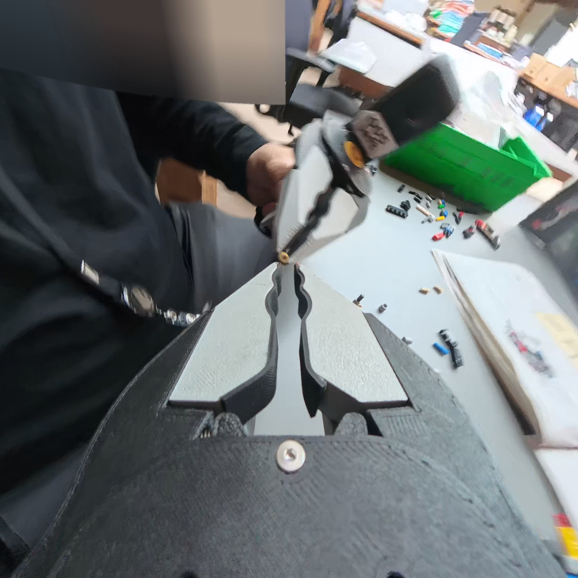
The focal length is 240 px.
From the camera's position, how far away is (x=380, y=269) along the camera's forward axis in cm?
32.6

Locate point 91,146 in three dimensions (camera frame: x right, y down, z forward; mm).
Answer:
(-152, -110, 186)

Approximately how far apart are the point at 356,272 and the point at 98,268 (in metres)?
0.264

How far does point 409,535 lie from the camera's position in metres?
0.040

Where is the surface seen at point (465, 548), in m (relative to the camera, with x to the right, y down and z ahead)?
(0.028, 0.042, 0.039)

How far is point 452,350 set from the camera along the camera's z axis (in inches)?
10.78

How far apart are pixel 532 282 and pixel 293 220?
481 mm

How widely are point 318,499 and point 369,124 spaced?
0.847 feet

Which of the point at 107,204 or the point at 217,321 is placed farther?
the point at 107,204

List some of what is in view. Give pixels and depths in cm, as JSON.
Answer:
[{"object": "short black beam", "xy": [452, 347], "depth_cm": 27.6}, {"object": "open white instruction booklet", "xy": [506, 328], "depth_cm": 31.7}, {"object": "green plastic bin", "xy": [463, 169], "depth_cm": 47.9}]

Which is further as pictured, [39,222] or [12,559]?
[12,559]

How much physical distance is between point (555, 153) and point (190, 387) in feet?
3.678

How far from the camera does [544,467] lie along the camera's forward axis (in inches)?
8.74

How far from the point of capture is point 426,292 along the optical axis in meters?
0.321

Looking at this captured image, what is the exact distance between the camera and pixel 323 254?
12.35 inches

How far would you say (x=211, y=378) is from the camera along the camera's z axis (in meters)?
0.069

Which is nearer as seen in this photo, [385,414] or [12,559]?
[385,414]

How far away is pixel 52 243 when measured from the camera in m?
0.157
